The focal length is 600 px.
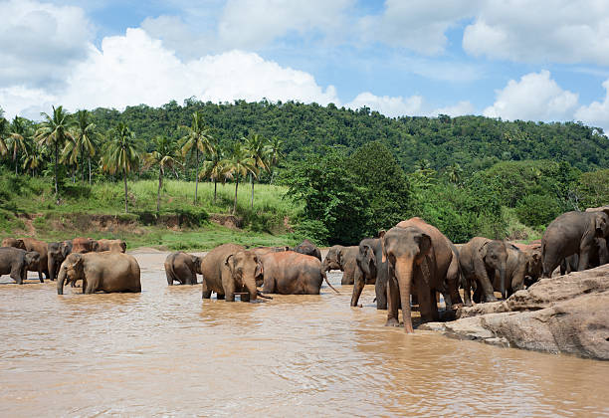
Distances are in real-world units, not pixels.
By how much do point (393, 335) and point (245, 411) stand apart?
4.48 m

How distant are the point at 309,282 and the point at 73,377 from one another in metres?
10.0

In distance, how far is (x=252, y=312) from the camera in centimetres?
1311

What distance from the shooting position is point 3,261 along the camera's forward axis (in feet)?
67.3

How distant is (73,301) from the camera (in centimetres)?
1517

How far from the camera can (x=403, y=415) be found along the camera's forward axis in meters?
5.73

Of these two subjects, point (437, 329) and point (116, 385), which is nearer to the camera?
point (116, 385)

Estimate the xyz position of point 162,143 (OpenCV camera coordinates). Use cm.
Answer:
(-1541, -708, 6512)

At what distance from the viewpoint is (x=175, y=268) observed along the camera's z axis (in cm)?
2038

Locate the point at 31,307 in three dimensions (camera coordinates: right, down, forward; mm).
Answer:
(-6478, 2324, 14211)

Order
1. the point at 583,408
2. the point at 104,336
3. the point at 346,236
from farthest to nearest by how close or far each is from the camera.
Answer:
1. the point at 346,236
2. the point at 104,336
3. the point at 583,408

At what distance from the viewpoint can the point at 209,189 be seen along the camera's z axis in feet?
241

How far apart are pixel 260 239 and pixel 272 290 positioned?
3810cm

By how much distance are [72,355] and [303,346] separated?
11.0ft

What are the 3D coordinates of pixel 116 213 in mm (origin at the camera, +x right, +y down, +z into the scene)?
(-17636, 421, 56344)

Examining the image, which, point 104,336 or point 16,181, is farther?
point 16,181

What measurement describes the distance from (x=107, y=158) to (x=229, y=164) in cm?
1326

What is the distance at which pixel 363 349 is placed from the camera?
8906 mm

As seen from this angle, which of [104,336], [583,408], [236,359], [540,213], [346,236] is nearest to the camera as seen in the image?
[583,408]

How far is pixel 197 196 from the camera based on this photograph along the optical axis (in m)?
70.1

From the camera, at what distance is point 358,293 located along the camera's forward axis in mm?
14008

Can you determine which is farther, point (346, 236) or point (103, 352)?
point (346, 236)

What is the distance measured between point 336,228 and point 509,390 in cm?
4085
